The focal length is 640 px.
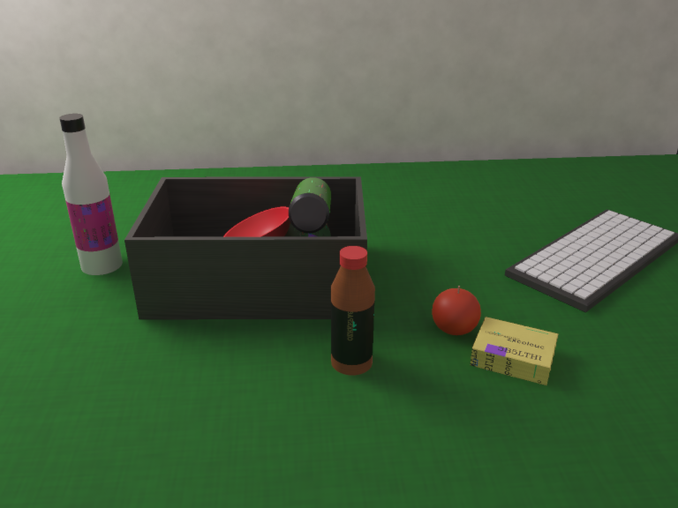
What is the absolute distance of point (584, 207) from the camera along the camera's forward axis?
3.792 ft

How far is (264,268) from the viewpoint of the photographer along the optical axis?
81.4 centimetres

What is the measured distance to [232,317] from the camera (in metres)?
0.851

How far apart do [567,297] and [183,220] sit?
22.67 inches

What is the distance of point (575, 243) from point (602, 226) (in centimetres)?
8.8

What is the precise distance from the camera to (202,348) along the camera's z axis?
79.8 centimetres

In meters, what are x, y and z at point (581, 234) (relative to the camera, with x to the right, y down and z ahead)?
(0.388, -0.032, 1.030)

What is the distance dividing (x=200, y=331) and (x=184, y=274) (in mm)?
76

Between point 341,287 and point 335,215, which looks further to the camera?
point 335,215

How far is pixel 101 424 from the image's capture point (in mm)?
684

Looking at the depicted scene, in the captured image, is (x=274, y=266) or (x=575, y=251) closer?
(x=274, y=266)

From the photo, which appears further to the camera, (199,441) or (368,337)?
(368,337)

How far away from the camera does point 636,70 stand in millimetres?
1330

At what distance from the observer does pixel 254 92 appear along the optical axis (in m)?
1.285

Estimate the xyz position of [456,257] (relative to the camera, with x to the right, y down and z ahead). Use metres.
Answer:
(0.183, 0.005, 0.999)

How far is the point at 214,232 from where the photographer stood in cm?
100.4

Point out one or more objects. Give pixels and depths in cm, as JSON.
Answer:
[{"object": "keyboard", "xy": [593, 258], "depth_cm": 96.1}, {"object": "bottle", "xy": [352, 314], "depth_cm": 71.2}, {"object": "box", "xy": [514, 350], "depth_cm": 75.3}]

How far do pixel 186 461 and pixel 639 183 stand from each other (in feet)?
3.333
